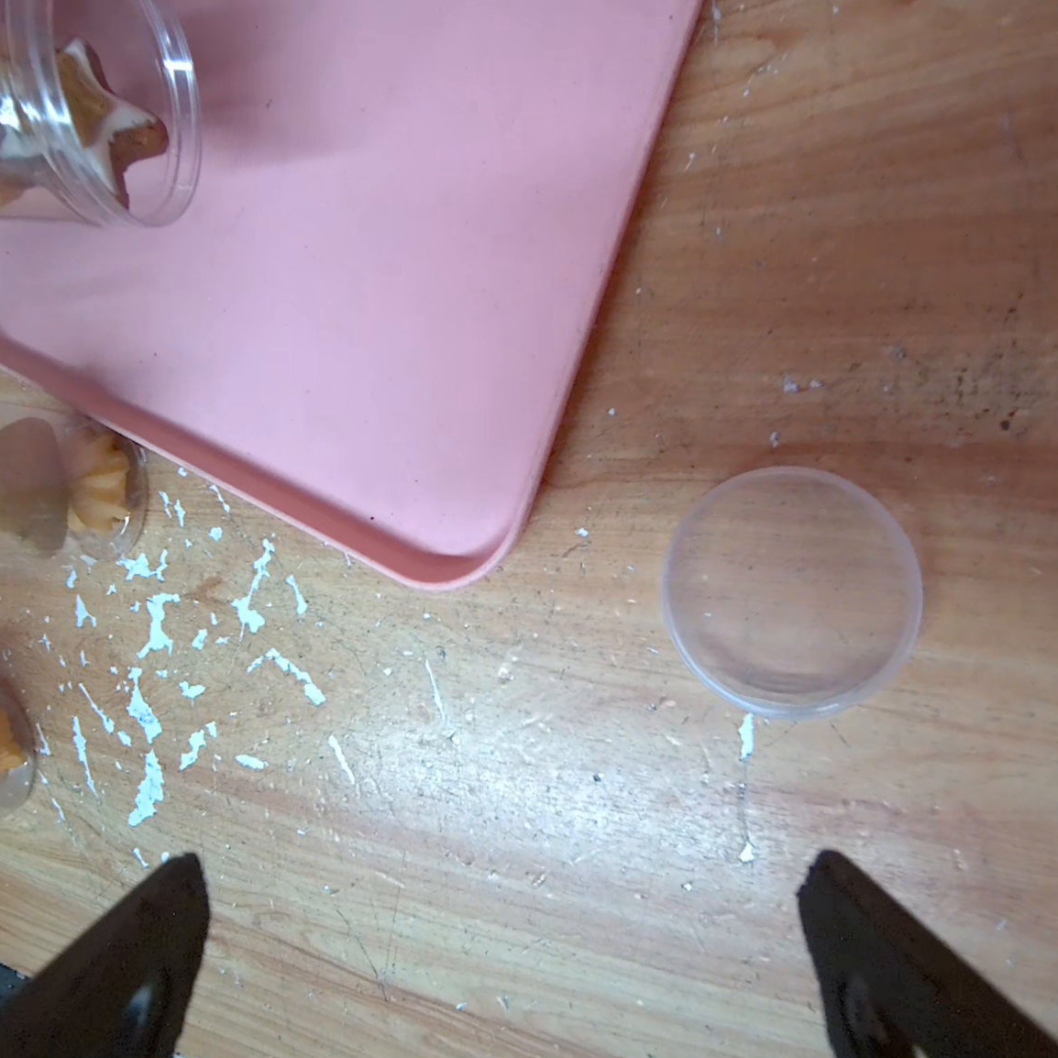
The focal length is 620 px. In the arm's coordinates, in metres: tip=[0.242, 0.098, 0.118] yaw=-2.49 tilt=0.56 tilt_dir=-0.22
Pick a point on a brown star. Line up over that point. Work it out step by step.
Brown star: pixel (122, 138)
Spot straight below the gripper: (637, 695)
Error right in the picture ≈ -0.149 m
Error up in the picture ≈ 0.160 m
Picture right, in the arm's axes = (cos(yaw), sin(yaw)) = (cos(-2.49), sin(-2.49)) = (-0.795, -0.606)
Picture up, in the arm's axes = (-sin(yaw), cos(yaw)) = (0.606, -0.795)
Move = error right * picture right + error up * picture up = -0.149 * (-0.795, -0.606) + 0.160 * (0.606, -0.795) = (0.215, -0.037) m
Target = tip + move = (0.242, 0.098) + (0.215, -0.037) = (0.457, 0.061) m
Distance to move = sqrt(0.215^2 + (-0.037)^2) = 0.218 m
Lined up before moving (within 0.02 m)? 0.218 >= 0.02, so no
